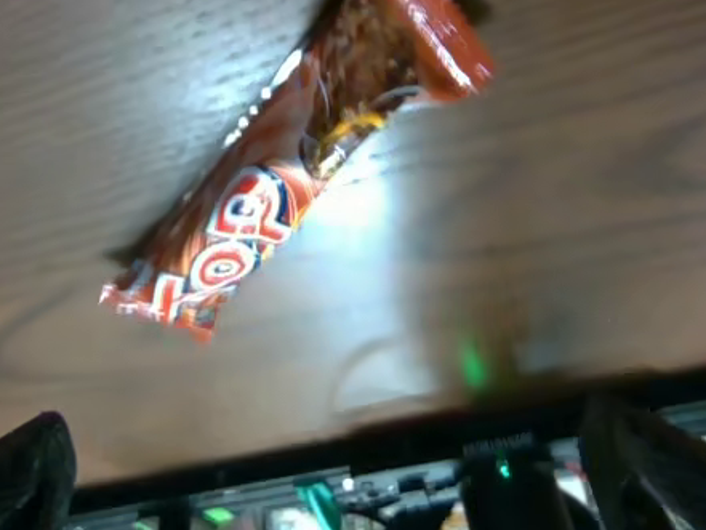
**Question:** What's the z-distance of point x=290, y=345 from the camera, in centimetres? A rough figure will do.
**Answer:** About 27 centimetres from the camera.

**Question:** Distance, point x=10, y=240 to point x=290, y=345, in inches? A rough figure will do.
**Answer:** I get 6 inches.

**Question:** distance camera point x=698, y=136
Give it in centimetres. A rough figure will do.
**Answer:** Approximately 20 centimetres.

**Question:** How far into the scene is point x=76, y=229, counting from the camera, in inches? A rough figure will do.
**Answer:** 8 inches from the camera.

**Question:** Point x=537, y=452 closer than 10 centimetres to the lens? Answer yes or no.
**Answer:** No

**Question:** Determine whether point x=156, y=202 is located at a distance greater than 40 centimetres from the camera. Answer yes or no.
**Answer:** No

